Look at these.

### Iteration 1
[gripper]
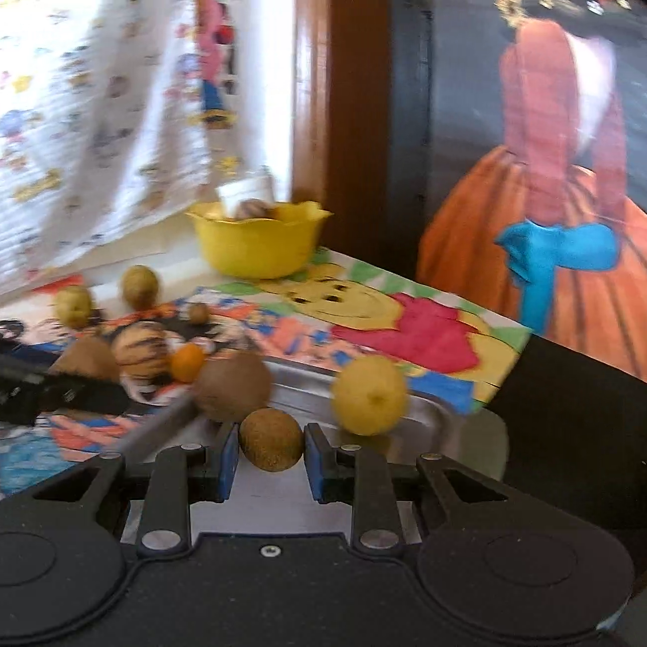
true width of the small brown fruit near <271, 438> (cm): 2.5

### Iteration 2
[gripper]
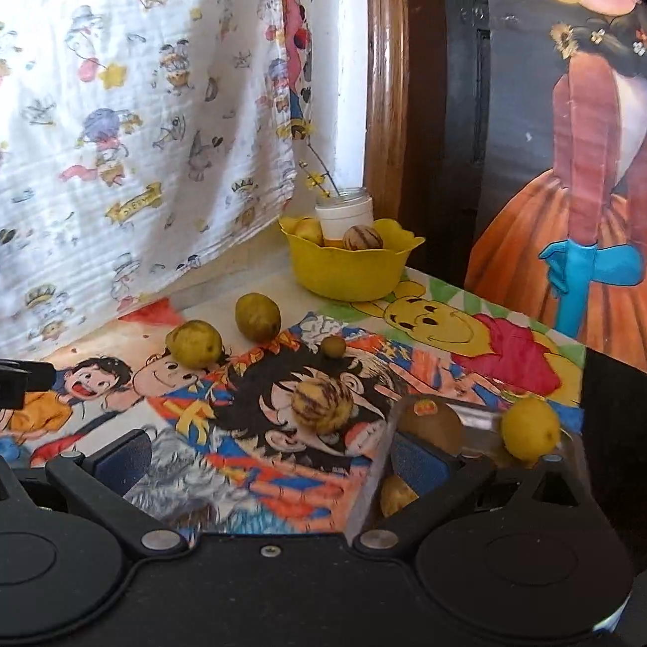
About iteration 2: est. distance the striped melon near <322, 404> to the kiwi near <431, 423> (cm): 9.0
